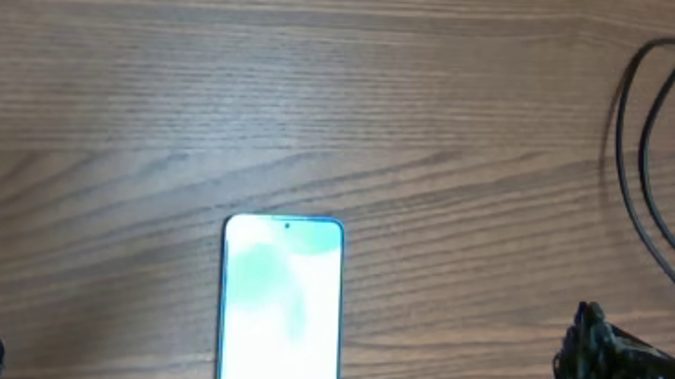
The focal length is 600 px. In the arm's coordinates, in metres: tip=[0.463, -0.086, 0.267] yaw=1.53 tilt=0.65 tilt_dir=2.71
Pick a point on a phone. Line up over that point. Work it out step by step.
Phone: at (282, 251)
Going straight down, the gripper lands at: (155, 250)
Offset right in the image ≈ 0.075 m
Offset up in the image ≈ 0.000 m
Image right, in the arm's axes = (cos(yaw), sin(yaw)) = (cos(1.53), sin(1.53)) = (0.041, 0.999)
Image up, in the arm's axes = (-sin(yaw), cos(yaw)) = (-0.999, 0.041)
Move = offset right × image right + offset up × image up = 0.075 × (0.041, 0.999) + 0.000 × (-0.999, 0.041) = (0.003, 0.075) m
Target = tip + move = (0.463, -0.086) + (0.003, 0.075) = (0.466, -0.011) m
Length of the move = √(0.003² + 0.075²) = 0.075 m
Lined up before the move (within 0.02 m)? 0.075 ≥ 0.02, so no
